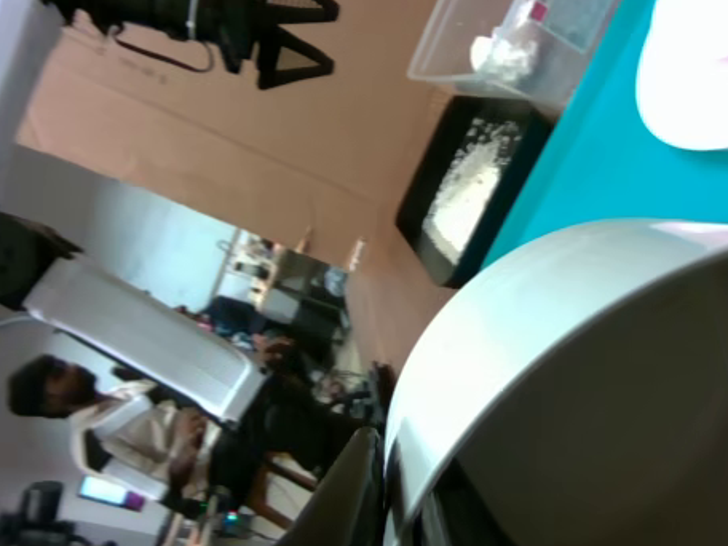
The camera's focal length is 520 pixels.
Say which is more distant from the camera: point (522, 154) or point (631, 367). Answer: point (522, 154)
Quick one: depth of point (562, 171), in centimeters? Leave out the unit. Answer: 42.1
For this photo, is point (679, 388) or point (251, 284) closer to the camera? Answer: point (679, 388)
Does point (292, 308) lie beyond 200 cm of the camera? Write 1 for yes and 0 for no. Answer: 1
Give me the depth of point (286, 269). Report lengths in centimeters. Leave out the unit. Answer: 354.0
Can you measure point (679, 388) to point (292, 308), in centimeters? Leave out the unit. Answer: 342.3
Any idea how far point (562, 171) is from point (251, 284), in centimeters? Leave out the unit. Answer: 329.6
